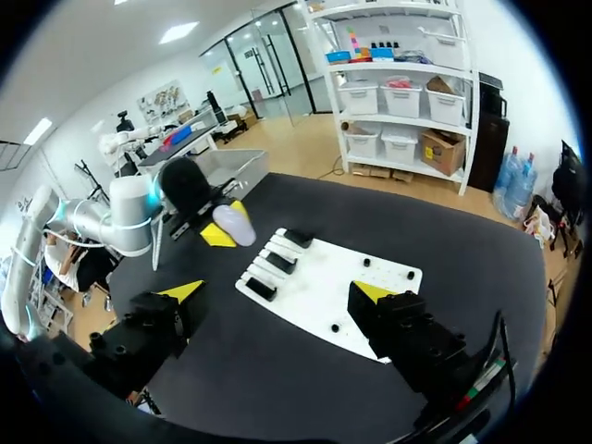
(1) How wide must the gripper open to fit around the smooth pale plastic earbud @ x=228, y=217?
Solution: Roughly 2.8 cm.
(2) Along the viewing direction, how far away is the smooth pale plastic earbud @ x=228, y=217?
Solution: Roughly 20.8 cm from the viewpoint.
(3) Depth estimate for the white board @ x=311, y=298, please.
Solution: Estimated at 28.9 cm.
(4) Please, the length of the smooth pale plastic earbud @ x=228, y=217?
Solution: It's about 5.7 cm long.
